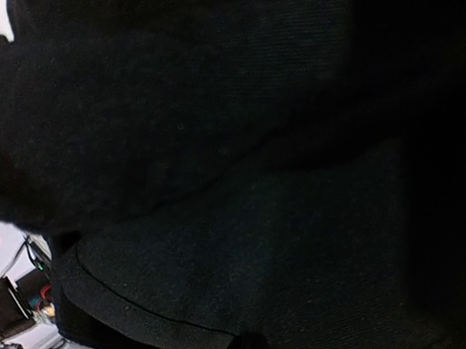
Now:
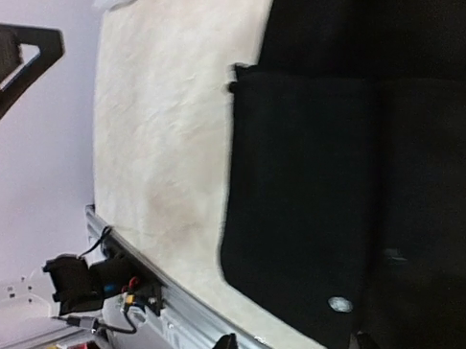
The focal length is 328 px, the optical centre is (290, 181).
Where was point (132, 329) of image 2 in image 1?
hidden
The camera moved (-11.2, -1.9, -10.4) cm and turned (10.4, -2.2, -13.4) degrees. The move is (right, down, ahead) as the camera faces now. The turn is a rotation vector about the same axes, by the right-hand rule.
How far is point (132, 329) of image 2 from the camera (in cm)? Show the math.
In image 1: hidden, so can't triangulate
Depth: about 54.5 cm
